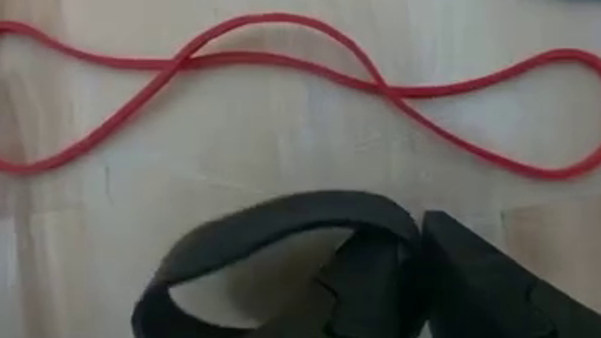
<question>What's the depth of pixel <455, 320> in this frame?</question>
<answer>7.6 cm or so.</answer>
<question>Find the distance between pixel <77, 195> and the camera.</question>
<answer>12.4 cm.</answer>
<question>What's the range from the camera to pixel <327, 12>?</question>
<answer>Pixel <327, 12> sits about 11.5 cm away.</answer>
